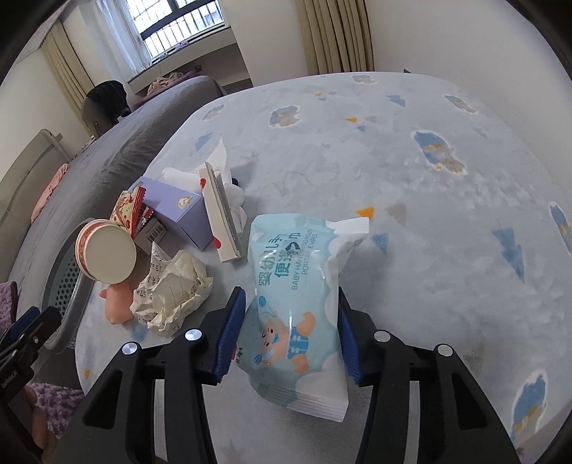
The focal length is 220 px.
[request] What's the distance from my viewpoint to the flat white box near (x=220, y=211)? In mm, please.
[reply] about 169 mm
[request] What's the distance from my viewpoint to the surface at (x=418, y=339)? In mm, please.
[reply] about 113 mm
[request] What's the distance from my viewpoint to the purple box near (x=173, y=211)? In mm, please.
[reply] about 168 mm
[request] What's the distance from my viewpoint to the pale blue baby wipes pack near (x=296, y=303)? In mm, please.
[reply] about 94 mm
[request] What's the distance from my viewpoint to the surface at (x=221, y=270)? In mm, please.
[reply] about 178 mm
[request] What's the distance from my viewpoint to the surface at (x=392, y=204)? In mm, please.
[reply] about 173 mm
